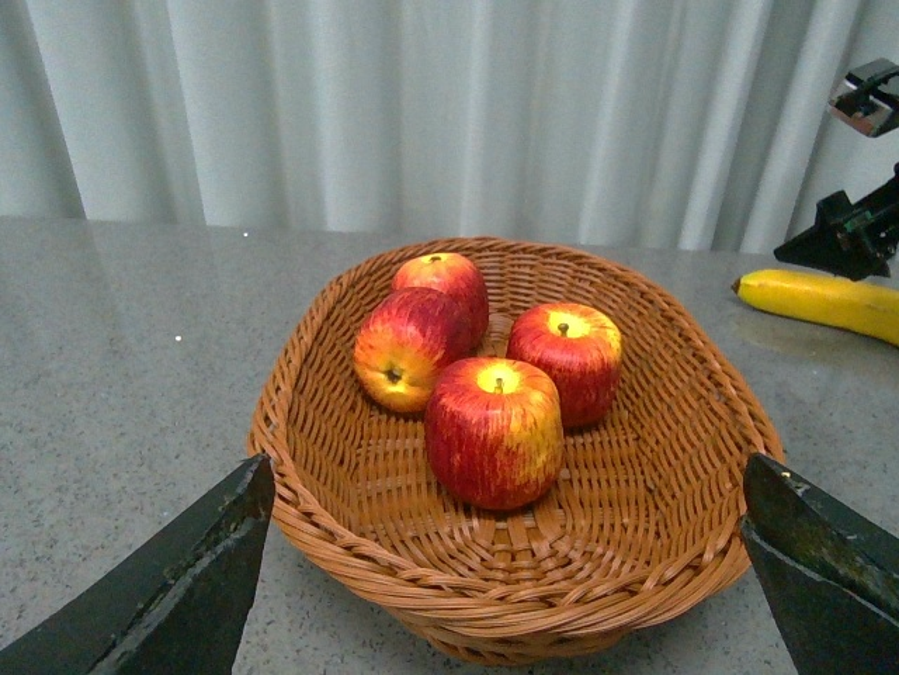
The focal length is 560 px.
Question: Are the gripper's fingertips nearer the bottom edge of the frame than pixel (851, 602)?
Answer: No

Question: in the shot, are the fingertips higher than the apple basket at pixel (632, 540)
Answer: Yes

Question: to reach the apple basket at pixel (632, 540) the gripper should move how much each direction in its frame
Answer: Right: 7.6 cm / down: 13.8 cm / forward: 10.1 cm

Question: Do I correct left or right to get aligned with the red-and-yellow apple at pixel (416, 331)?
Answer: Left

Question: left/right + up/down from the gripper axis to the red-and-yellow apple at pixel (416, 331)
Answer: Left: 2.6 cm / down: 7.8 cm

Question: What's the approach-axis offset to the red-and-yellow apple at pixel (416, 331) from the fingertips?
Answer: 19.4 cm

